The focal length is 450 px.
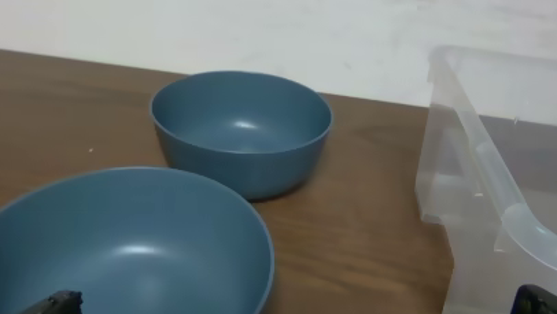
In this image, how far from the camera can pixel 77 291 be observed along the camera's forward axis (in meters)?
0.286

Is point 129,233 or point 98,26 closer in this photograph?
point 129,233

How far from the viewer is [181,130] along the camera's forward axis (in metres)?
0.442

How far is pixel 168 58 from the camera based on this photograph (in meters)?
0.609

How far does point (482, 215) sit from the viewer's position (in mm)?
229

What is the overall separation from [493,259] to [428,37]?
0.401 metres

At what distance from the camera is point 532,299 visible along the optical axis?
0.271ft

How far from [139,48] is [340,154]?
12.62 inches

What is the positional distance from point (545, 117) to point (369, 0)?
246 mm

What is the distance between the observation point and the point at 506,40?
1.780ft

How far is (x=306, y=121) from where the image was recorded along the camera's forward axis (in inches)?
17.60

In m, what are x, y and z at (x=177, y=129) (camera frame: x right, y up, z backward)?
(-0.098, 0.027, -0.438)

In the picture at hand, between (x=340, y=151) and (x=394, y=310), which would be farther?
(x=340, y=151)

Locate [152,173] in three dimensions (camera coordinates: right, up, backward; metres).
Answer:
(-0.086, -0.011, -0.308)

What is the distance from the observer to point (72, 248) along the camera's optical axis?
29.5 cm

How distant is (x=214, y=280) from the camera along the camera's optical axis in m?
0.296

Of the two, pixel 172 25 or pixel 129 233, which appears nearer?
pixel 129 233

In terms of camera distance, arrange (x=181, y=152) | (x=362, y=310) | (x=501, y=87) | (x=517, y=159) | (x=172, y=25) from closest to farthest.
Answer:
(x=362, y=310) → (x=181, y=152) → (x=501, y=87) → (x=517, y=159) → (x=172, y=25)

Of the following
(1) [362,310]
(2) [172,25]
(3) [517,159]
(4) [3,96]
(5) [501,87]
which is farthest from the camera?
(2) [172,25]

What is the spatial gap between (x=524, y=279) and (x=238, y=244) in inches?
6.52

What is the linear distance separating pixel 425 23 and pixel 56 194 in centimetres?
45.5

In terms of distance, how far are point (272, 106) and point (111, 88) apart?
219 mm

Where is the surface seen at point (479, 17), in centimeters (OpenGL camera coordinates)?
(24.4, 17.0, -53.2)
